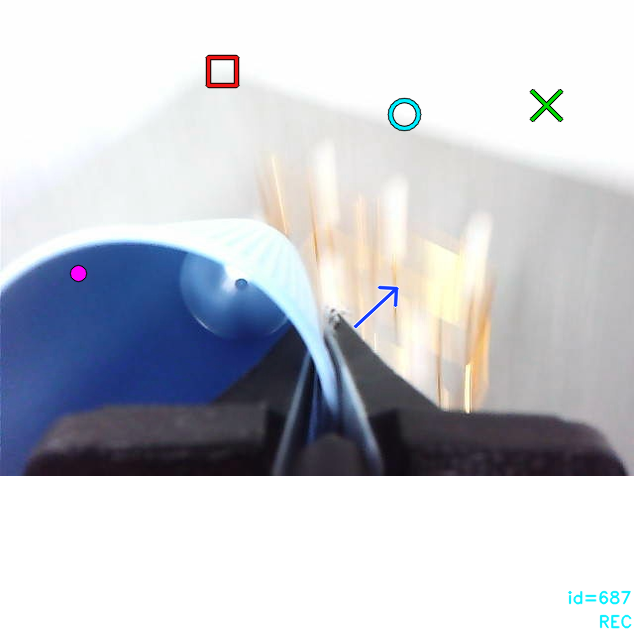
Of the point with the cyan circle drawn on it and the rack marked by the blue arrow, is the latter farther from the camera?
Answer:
No.
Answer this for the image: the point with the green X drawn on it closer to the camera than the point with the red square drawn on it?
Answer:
Yes.
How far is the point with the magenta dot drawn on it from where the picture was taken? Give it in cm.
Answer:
13.6 centimetres, roughly.
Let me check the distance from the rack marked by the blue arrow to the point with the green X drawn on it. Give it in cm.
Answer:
About 38.2 centimetres, straight-line.
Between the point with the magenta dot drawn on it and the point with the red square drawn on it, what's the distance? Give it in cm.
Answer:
Just about 76.4 centimetres.
